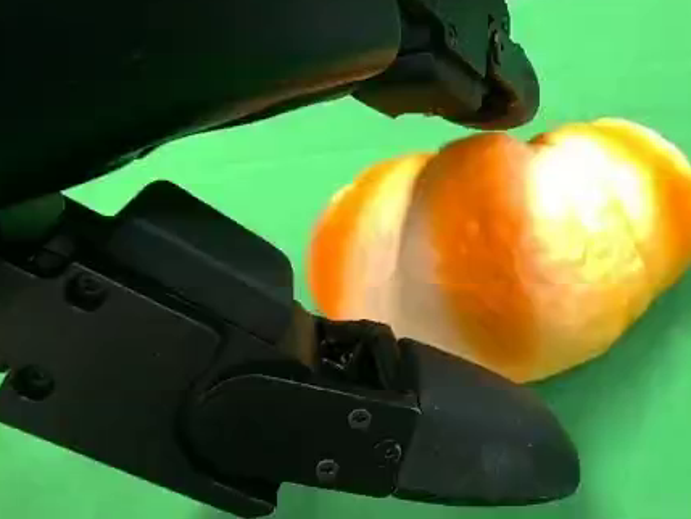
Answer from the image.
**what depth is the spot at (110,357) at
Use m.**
0.081

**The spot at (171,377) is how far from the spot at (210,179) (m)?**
0.275

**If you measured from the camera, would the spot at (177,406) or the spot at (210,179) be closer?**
spot at (177,406)

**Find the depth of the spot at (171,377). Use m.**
0.083

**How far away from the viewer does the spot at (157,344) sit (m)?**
0.081

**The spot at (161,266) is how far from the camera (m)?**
0.084

